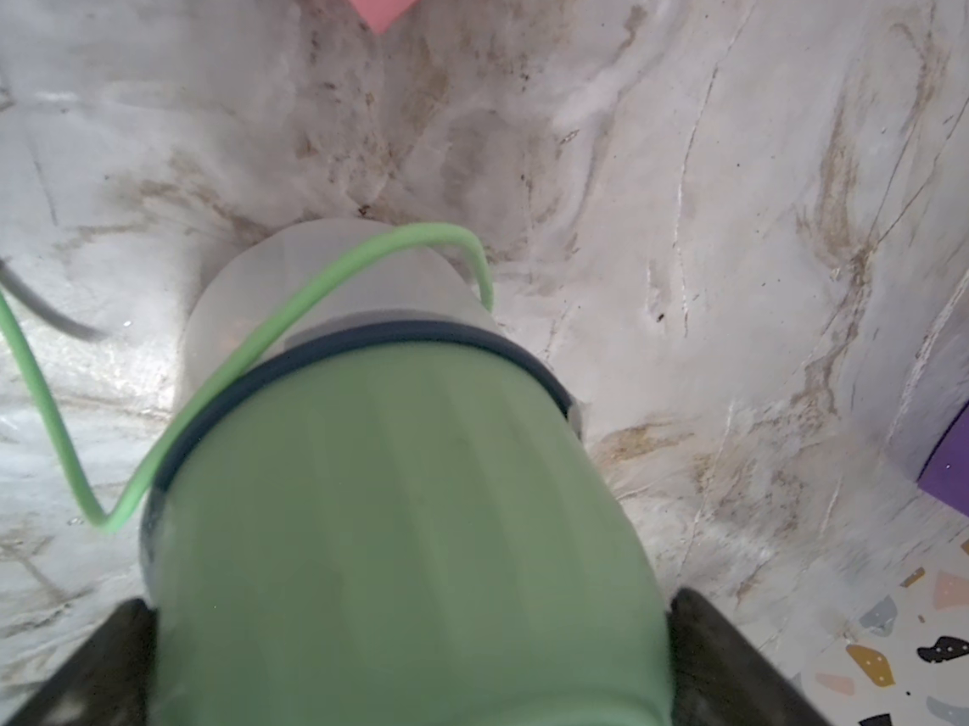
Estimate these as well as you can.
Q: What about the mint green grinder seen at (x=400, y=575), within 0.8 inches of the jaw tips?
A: nope
